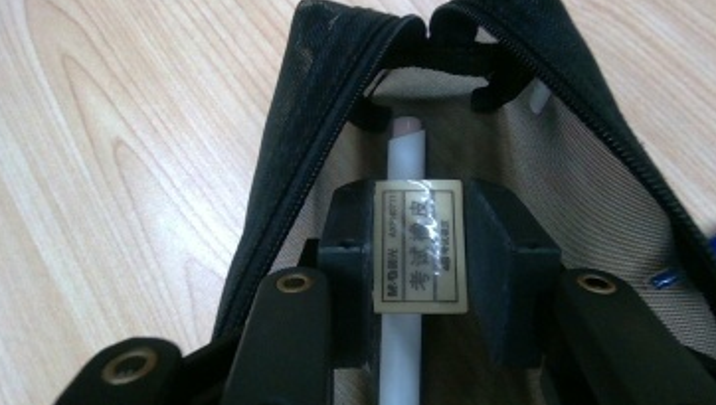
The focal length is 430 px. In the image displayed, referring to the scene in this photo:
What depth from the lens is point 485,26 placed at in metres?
0.091

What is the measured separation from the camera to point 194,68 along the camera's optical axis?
0.580ft

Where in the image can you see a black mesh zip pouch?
(299, 109)

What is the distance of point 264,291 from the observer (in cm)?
7.0

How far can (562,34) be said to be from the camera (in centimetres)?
8.9

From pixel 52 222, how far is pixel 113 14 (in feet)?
0.301

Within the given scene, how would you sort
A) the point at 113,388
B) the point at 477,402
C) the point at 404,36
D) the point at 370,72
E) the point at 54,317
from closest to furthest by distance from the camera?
the point at 113,388
the point at 370,72
the point at 404,36
the point at 477,402
the point at 54,317

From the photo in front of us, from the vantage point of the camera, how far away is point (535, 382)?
0.436 feet

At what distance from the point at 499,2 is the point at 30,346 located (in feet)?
0.631

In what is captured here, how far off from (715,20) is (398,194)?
0.145 meters

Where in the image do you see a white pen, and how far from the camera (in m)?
(406, 153), 0.145 m

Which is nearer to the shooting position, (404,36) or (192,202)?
(404,36)

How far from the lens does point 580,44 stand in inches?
3.57

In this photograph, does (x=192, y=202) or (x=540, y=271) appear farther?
(x=192, y=202)

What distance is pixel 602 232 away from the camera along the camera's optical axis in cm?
14.0

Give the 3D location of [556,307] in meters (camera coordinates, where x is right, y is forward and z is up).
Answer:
(0.033, 0.069, -0.017)

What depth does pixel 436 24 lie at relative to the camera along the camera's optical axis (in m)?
0.115

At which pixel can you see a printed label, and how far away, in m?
(420, 257), 0.096 m

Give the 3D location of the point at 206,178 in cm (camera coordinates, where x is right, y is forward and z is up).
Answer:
(-5.7, 16.6, 0.9)

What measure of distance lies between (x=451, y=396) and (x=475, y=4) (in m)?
0.114
